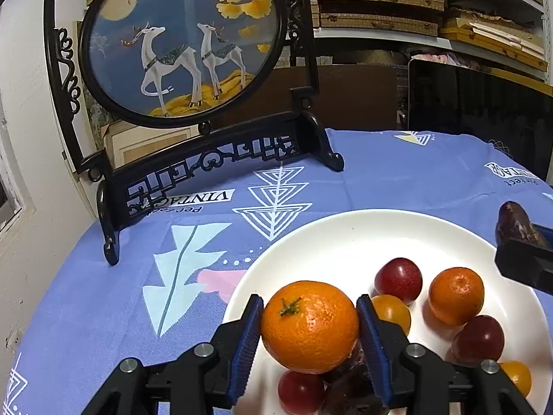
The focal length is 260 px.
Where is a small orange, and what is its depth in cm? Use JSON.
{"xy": [308, 320], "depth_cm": 9.9}
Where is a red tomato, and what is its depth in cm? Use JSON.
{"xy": [299, 390], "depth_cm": 12.9}
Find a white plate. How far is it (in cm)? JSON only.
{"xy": [350, 256], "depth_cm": 24.2}
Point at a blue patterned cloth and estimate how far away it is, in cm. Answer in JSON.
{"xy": [161, 301], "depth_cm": 22.3}
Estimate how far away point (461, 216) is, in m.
0.294
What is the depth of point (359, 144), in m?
0.500
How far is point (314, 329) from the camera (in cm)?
9.7
